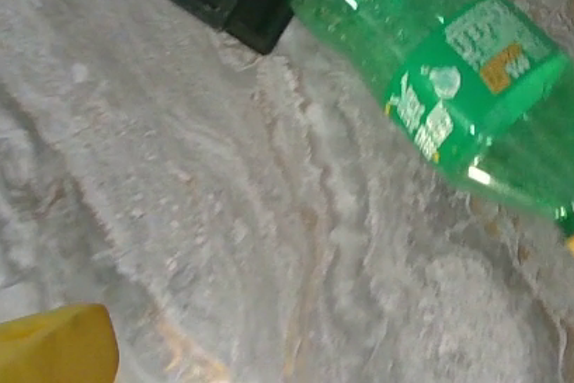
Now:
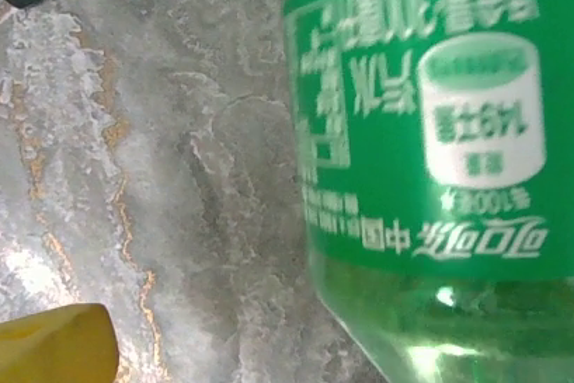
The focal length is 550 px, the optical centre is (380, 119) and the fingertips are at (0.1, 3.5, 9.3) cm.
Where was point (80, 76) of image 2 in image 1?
[288, 82]
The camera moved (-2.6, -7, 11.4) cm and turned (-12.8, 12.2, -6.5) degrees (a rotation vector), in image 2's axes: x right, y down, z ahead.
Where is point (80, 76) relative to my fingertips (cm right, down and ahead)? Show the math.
In image 1: (288, 82)
Lens distortion: small
Corrected for the turn = (288, 82) rotated by (12.8, -12.2, 6.5) degrees = (167, -71)
Disparity in y = -71 − 76 = -147 px
Pixels from centre = -71 − 119 = -190 px
Depth = (focal length × move down − pixels from centre × move ahead) / disparity = (550 × (-7) − (-190) × 11.4) / (-147) = (-3850 − (-2166)) / (-147) = -1684 / (-147) = 11.5 cm
Right of the camera = (x − centre x) × depth / focal length = (80 − 380) × 11.5 / 550 = -6.3 cm
Down from the camera = (y − centre y) × depth / focal length = (76 − 119) × 11.5 / 550 = -0.9 cm
From the fingertips = (right, down, depth) − fingertips = (-6.3, -0.9, 11.5) − (0.1, 3.5, 9.3) = (-6.4, -4.4, 2.2) cm
Would the fingertips close on that exact spot? no
